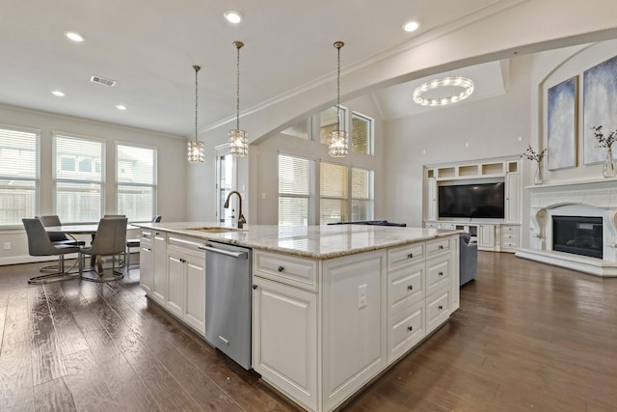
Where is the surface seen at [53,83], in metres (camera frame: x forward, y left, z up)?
(4.26, 3.75, 1.80)

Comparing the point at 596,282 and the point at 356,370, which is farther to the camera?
the point at 596,282

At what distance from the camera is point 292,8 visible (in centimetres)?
269

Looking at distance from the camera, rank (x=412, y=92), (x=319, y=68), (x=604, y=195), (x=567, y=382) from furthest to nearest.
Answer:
(x=412, y=92)
(x=604, y=195)
(x=319, y=68)
(x=567, y=382)

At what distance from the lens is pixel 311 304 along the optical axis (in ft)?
4.85

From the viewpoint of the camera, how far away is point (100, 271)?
14.5 ft

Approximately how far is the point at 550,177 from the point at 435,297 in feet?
18.5

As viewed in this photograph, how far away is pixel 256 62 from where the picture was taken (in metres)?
3.72

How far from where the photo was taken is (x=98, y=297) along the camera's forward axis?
345 cm

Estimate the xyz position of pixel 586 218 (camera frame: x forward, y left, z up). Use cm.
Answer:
(543, -522, -24)

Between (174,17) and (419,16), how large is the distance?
2384 millimetres

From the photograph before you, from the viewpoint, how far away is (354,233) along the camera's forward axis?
8.32 ft

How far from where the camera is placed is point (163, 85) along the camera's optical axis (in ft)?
14.3

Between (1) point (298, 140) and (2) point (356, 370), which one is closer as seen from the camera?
(2) point (356, 370)

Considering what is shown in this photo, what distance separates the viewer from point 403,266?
2.01 meters

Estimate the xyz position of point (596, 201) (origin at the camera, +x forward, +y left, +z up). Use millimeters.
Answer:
(5117, -5090, 85)

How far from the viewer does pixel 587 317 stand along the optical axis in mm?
2865

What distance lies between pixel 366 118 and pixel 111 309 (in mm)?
7866

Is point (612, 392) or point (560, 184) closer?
point (612, 392)

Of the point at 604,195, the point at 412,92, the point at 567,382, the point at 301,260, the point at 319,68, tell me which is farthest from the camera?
the point at 412,92

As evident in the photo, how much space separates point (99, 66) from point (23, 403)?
3.80 meters

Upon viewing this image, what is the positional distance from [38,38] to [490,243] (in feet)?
29.2

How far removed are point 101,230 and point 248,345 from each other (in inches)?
133
